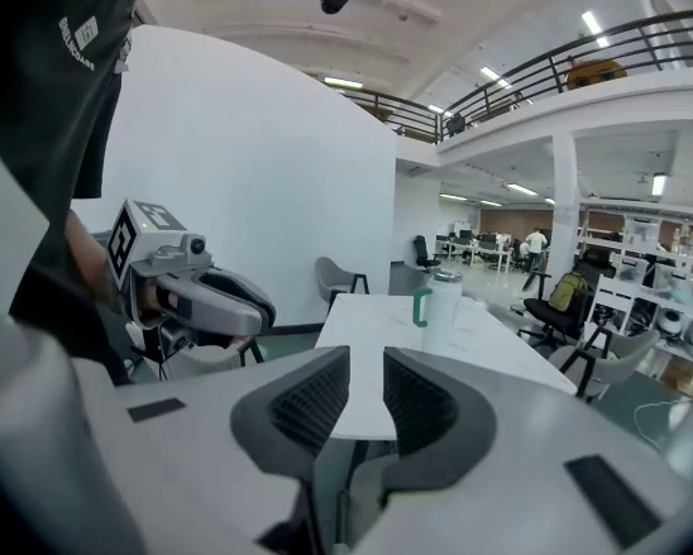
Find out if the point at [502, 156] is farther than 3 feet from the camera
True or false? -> True.
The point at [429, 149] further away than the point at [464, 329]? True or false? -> True.
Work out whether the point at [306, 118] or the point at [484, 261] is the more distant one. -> The point at [484, 261].
